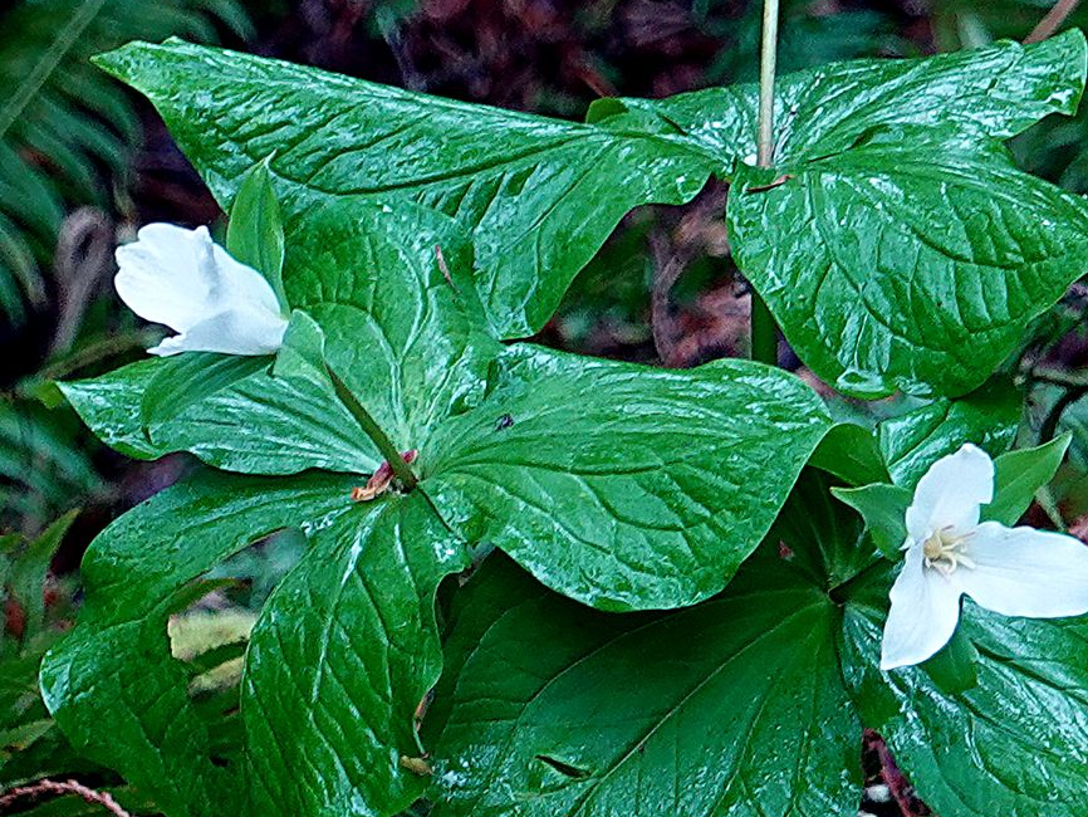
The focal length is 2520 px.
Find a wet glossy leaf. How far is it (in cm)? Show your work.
Location: (408, 170)
Edge pixels: (101, 60), (686, 200)
Size in pixels = sqrt((686 - 101)^2 + (200 - 60)^2) = 602 px
Actual size ≈ 15.5 cm
Depth = focal length * actual size / size in pixels = 2520 * 15.5 / 602 = 64.9 cm
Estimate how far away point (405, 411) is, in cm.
62.5
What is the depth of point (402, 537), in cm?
59.1
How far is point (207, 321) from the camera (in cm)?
57.4
